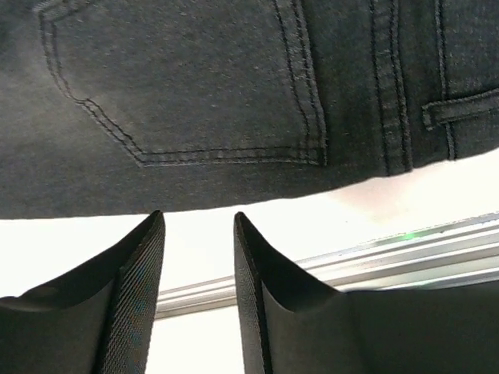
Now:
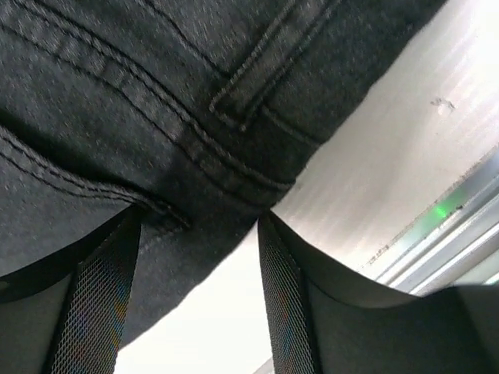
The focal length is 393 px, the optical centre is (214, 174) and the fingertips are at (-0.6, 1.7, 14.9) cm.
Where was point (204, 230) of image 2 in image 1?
[339, 172]
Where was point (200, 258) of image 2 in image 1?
[311, 187]
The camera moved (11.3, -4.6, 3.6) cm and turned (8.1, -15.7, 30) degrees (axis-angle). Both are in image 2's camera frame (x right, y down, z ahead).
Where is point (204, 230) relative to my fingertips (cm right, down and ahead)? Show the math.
Same point in image 1: (339, 172)
Lens distortion: small
Corrected for the turn = (339, 172) rotated by (-8.1, 15.7, -30) degrees = (461, 128)
Disparity in x = 461 - 204 = 257 px
Pixels from centre = 461 - 214 = 247 px
Depth = (focal length · move right - pixels from centre · move ahead) / disparity = (393 · 11.3 - 247 · 3.6) / 257 = (4440.9 - 889.2) / 257 = 3551.7 / 257 = 13.8 cm
Right of the camera = (x - centre x) · depth / focal length = (204 - 214) · 13.8 / 393 = -0.4 cm
Down from the camera = (y - centre y) · depth / focal length = (230 - 174) · 13.8 / 393 = 2.0 cm
Offset = (right, down, depth) - fingertips = (-0.4, 2.0, 13.8) - (-0.6, 1.7, 14.9) = (0.2, 0.3, -1.1) cm
Between the fingers? yes
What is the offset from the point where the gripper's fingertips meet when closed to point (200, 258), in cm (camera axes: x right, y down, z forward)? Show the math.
Same point in image 1: (311, 187)
Lens distortion: small
Corrected for the turn = (311, 187) rotated by (-8.1, 15.7, -30) degrees = (440, 159)
Disparity in x = 440 - 200 = 240 px
Pixels from centre = 440 - 214 = 226 px
Depth = (focal length · move right - pixels from centre · move ahead) / disparity = (393 · 11.3 - 226 · 3.6) / 240 = (4440.9 - 813.6) / 240 = 3627.3 / 240 = 15.1 cm
Right of the camera = (x - centre x) · depth / focal length = (200 - 214) · 15.1 / 393 = -0.5 cm
Down from the camera = (y - centre y) · depth / focal length = (258 - 174) · 15.1 / 393 = 3.2 cm
Offset = (right, down, depth) - fingertips = (-0.5, 3.2, 15.1) - (-0.6, 1.7, 14.9) = (0.1, 1.5, 0.2) cm
Between the fingers? maybe
